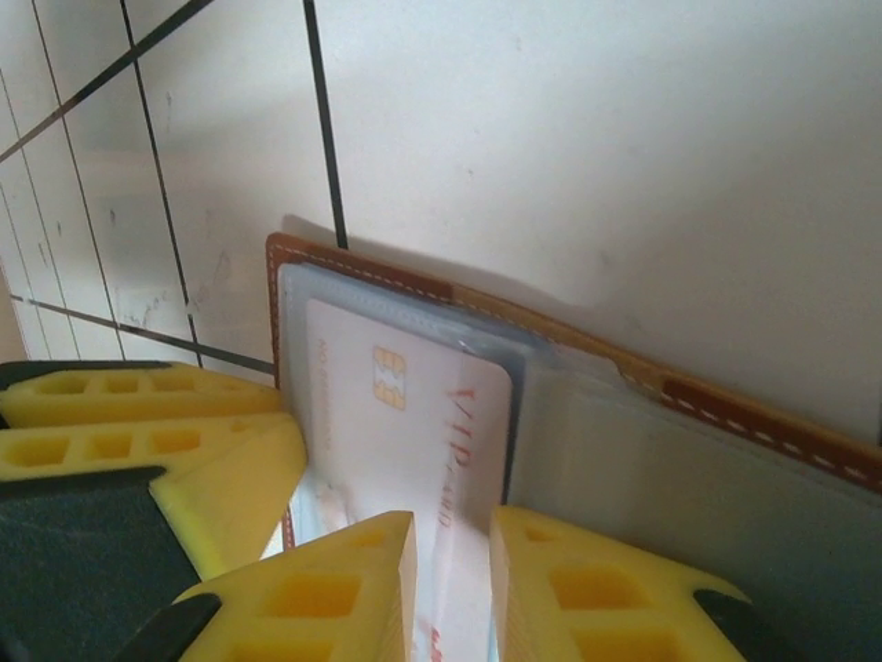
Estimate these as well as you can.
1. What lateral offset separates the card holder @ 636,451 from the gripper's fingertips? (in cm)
2.6 cm to the right
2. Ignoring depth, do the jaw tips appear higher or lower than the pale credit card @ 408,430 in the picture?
lower
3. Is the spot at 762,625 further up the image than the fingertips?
no
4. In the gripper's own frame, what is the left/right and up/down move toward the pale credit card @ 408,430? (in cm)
0.8 cm to the left, 1.0 cm up
